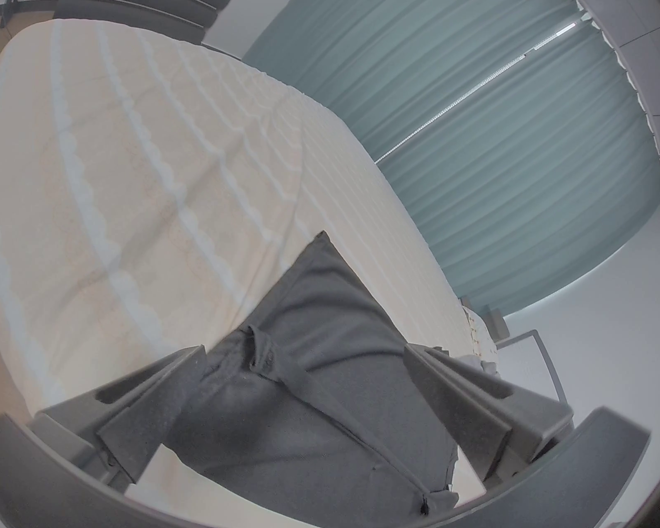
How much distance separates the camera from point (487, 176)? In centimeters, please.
Around 127.9 cm
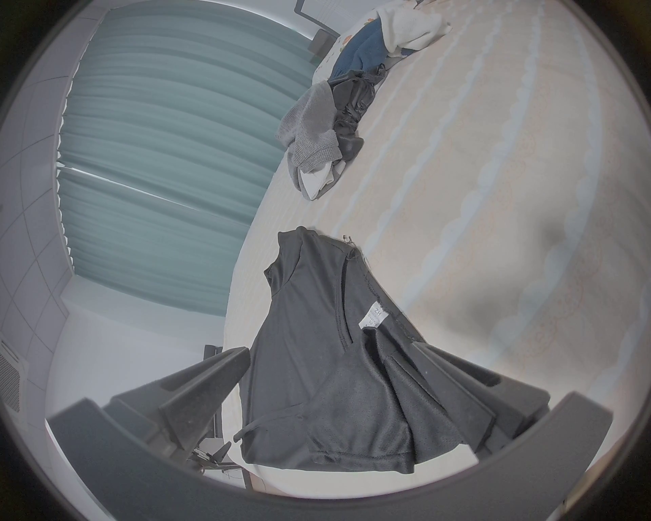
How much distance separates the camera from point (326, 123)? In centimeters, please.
Around 28.2 cm
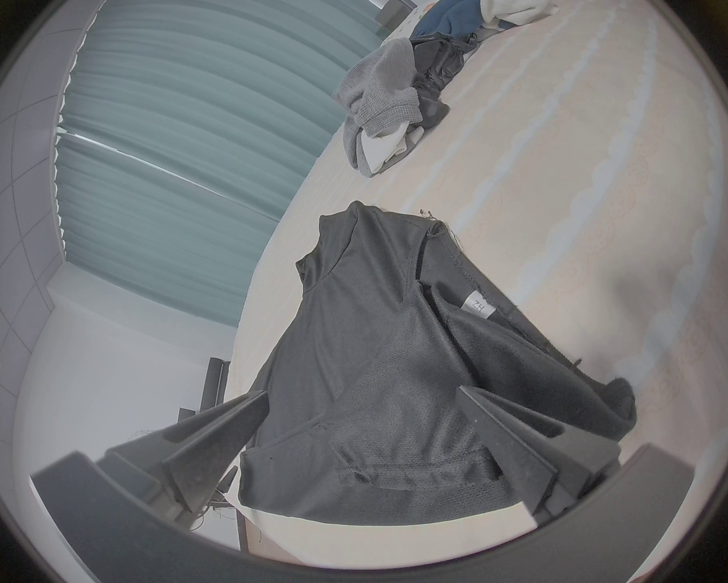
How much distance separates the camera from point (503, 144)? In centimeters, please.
Around 13.9 cm
